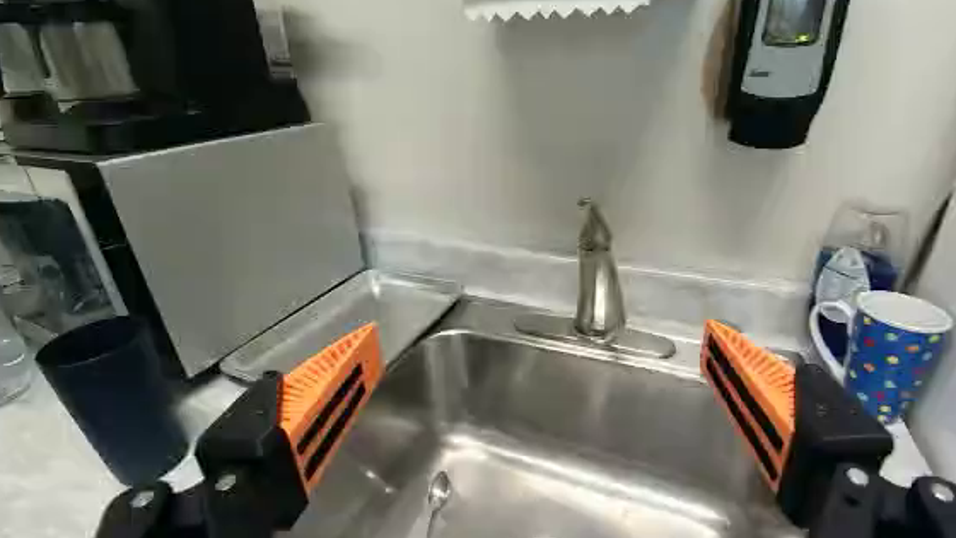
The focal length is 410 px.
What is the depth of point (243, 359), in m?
0.585
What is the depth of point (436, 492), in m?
0.608
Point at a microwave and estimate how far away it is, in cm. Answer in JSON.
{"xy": [209, 239], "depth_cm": 53.1}
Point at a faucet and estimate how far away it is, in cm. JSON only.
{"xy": [600, 321], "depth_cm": 62.6}
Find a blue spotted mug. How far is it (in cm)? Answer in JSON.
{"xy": [900, 333], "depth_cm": 42.8}
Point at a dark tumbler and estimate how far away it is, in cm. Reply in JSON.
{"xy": [103, 369], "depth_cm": 36.8}
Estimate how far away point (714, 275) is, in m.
0.646
